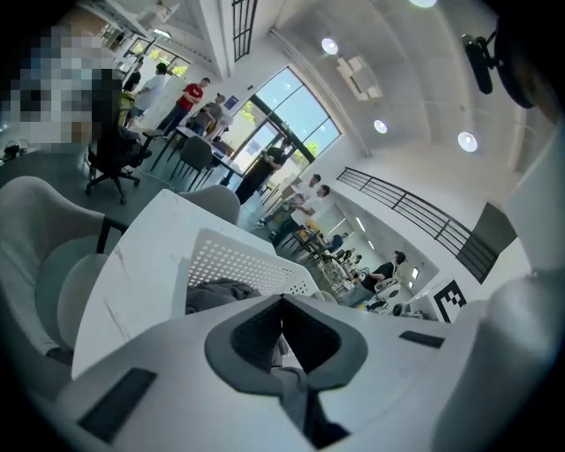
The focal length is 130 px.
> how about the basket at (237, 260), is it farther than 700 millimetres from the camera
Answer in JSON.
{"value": false}
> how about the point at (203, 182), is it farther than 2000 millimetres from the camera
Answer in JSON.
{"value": true}
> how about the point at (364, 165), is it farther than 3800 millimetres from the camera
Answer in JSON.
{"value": true}
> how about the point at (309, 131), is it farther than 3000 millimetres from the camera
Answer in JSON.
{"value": true}
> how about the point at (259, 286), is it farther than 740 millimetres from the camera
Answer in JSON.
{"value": false}
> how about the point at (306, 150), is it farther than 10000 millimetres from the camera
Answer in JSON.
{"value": false}
